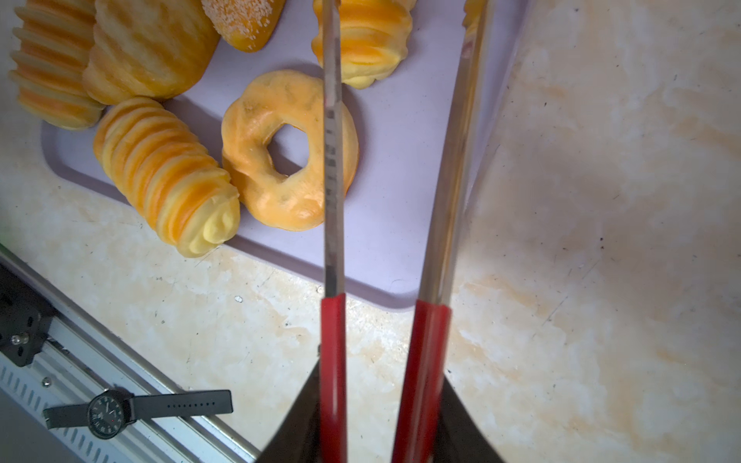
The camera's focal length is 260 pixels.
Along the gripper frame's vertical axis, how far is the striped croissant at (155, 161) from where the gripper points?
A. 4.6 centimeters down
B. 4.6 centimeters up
B
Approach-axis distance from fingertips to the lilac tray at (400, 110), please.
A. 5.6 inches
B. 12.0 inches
A
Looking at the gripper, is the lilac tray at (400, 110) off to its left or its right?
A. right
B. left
A
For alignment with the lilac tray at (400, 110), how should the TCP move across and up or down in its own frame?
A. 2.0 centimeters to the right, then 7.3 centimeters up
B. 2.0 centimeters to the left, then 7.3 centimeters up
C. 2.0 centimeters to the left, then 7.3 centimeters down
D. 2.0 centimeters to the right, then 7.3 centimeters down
A
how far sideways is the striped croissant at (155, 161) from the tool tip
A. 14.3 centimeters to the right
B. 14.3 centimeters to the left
B
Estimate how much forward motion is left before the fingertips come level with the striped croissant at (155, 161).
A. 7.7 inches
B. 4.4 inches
B
